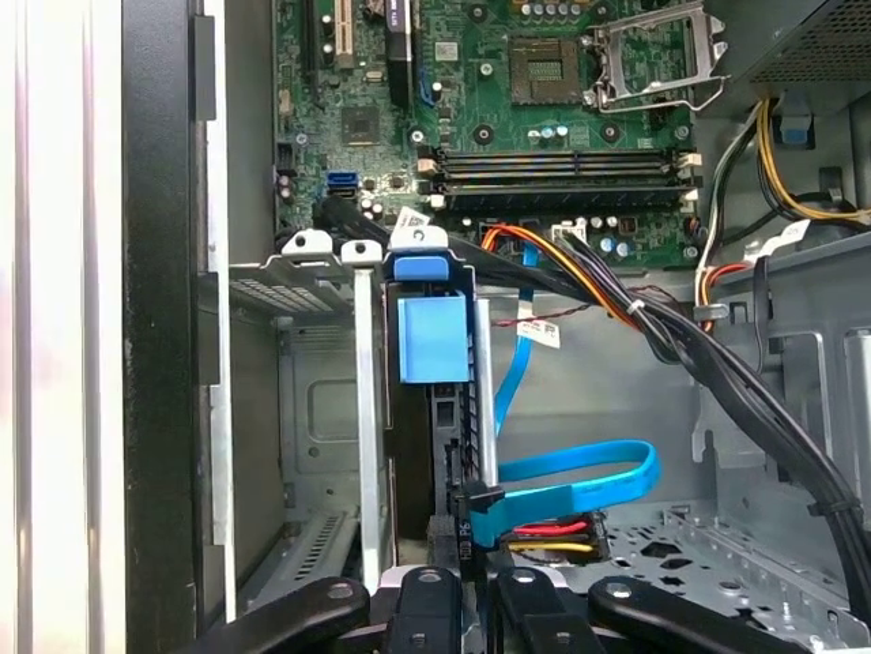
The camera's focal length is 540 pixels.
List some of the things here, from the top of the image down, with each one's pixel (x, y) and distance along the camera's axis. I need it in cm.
1. green motherboard: [493, 78]; 31.5 cm
2. metal CPU socket bracket: [610, 93]; 31.4 cm
3. blue plastic latch: [794, 136]; 33.0 cm
4. yellow wire: [765, 142]; 29.6 cm
5. black cable bundle: [720, 191]; 31.4 cm
6. blue plastic latch: [407, 269]; 16.2 cm
7. blue plastic latch: [433, 331]; 16.4 cm
8. black cable bundle: [672, 337]; 25.1 cm
9. blue plastic latch: [534, 506]; 16.7 cm

